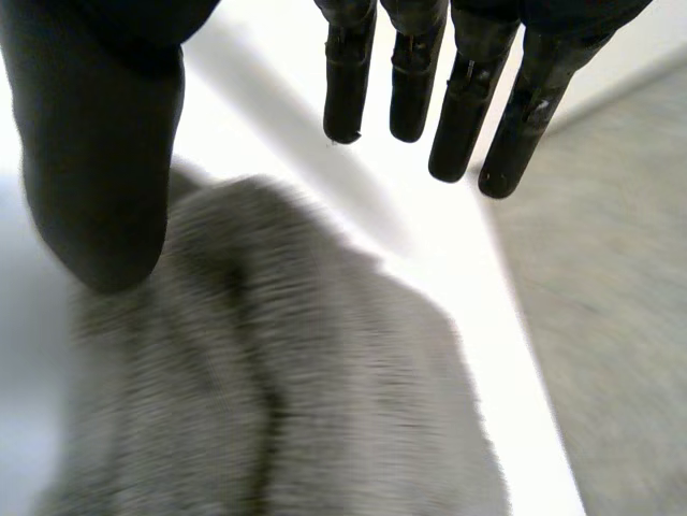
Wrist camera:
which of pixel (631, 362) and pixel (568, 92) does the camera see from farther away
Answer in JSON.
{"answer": "pixel (568, 92)"}
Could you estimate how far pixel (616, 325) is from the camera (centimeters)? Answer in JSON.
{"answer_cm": 59.2}
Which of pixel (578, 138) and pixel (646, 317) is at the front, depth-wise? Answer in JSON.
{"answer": "pixel (646, 317)"}
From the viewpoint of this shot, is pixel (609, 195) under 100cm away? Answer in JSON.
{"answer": true}
